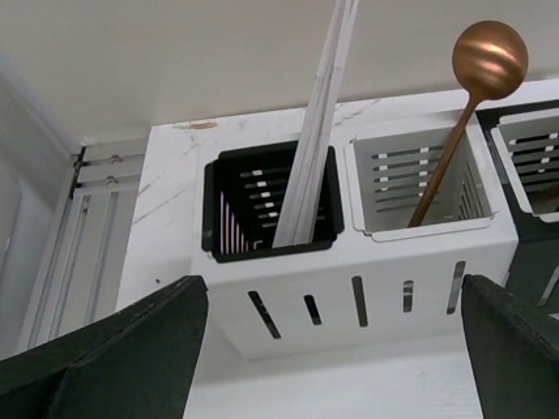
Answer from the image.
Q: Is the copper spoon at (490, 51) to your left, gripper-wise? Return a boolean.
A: false
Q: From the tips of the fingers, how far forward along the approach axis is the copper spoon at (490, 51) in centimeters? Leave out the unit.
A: 20.0
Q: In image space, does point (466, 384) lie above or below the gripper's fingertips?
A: below
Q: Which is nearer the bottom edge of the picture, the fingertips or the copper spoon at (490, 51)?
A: the fingertips
